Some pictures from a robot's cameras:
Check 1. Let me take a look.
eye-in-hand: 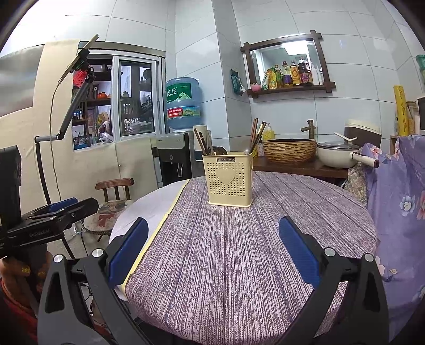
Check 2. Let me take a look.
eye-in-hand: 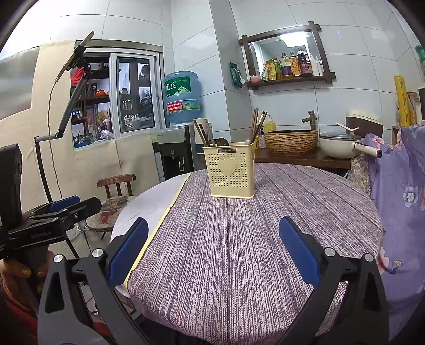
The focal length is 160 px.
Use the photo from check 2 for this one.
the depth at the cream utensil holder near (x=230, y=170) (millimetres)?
451 mm
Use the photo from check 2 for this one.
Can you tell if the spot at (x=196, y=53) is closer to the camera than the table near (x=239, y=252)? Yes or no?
no
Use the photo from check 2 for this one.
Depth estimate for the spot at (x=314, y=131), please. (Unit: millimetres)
839 mm
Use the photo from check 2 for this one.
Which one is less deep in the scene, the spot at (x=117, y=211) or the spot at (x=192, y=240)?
the spot at (x=192, y=240)
